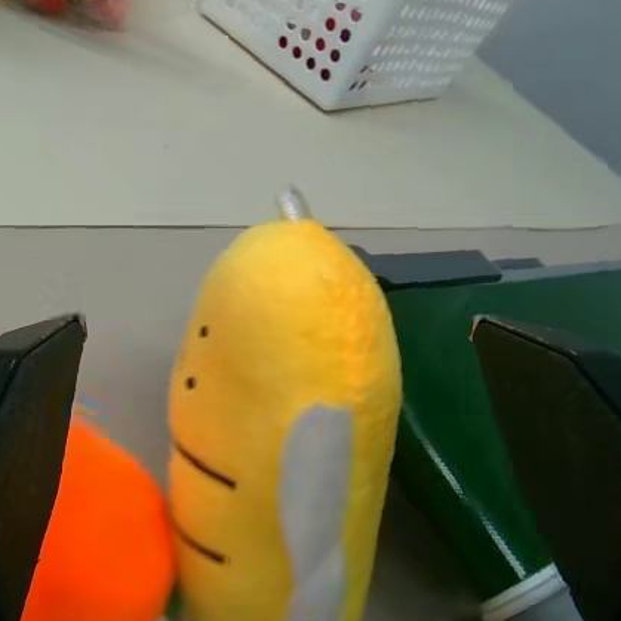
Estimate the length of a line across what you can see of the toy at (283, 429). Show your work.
Actual span ≈ 4.9 cm
Edge pixels: (171, 429), (394, 429)
Span in the image = 394 - 171 = 223 px
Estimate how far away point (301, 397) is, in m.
0.105
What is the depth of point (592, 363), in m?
0.076
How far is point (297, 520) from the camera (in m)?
0.104
